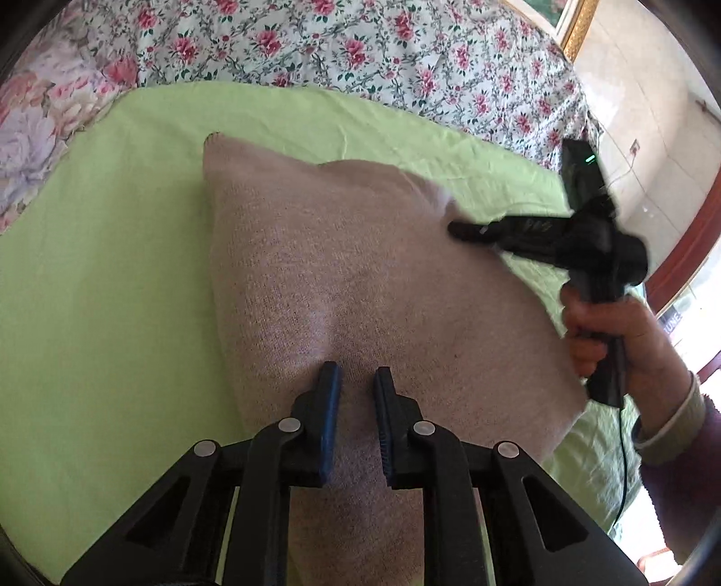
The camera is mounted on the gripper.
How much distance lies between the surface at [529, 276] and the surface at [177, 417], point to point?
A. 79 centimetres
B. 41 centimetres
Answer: B
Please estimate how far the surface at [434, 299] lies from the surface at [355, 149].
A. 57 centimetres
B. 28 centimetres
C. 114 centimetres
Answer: B
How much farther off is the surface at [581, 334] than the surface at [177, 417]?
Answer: 2 centimetres
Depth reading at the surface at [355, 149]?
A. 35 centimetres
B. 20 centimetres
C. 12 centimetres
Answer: A
